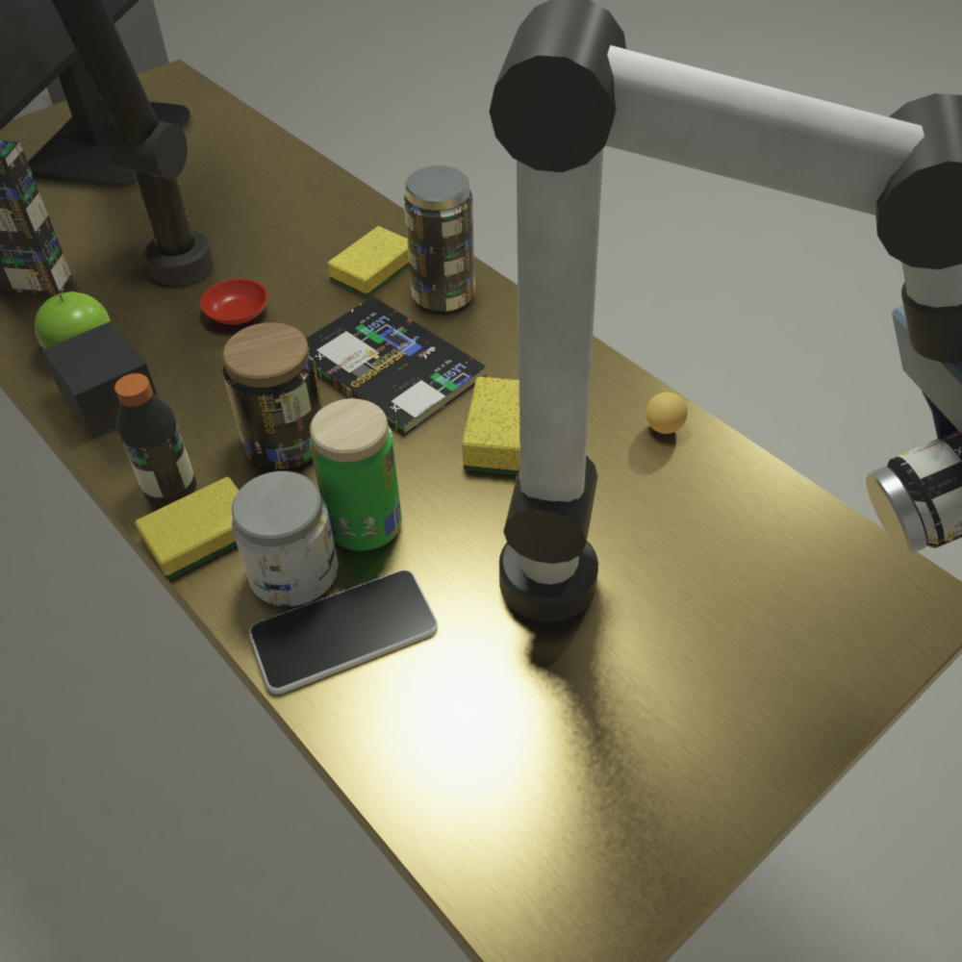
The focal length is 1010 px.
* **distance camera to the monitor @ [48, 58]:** 129.9 cm
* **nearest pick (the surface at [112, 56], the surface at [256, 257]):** the surface at [112, 56]
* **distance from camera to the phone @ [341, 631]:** 88.8 cm
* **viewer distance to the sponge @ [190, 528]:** 94.5 cm
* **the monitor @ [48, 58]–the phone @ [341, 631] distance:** 90.4 cm
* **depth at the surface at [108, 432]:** 107.2 cm
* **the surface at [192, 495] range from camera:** 97.3 cm
